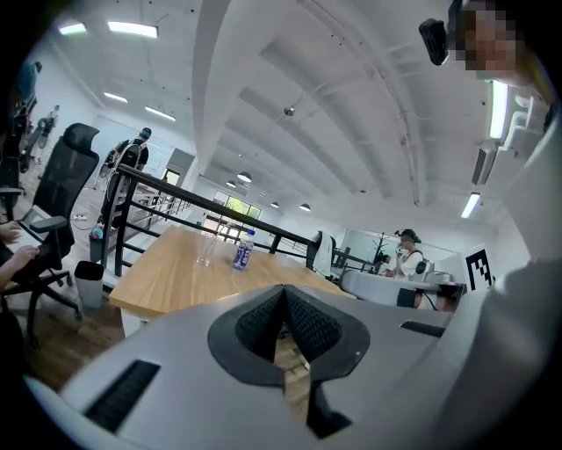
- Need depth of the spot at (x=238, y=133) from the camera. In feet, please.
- The camera is separated from the spot at (x=238, y=133) by 13.4 ft.
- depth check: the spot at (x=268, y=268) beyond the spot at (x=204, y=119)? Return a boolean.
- false
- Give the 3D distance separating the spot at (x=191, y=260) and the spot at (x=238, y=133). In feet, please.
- The distance of the spot at (x=191, y=260) from the spot at (x=238, y=133) is about 16.6 ft.
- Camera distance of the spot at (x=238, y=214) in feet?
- Looking through the camera, the spot at (x=238, y=214) is about 3.8 ft away.
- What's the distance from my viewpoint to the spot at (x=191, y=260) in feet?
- The spot at (x=191, y=260) appears at a camera distance of 1.6 ft.
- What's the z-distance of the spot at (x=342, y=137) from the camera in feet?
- The distance from the camera to the spot at (x=342, y=137) is 9.6 ft.
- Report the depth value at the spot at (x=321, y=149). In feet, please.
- In camera coordinates, the spot at (x=321, y=149) has a depth of 12.6 ft.
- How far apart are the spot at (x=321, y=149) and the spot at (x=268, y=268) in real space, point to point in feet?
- The distance from the spot at (x=321, y=149) to the spot at (x=268, y=268) is 13.8 ft.
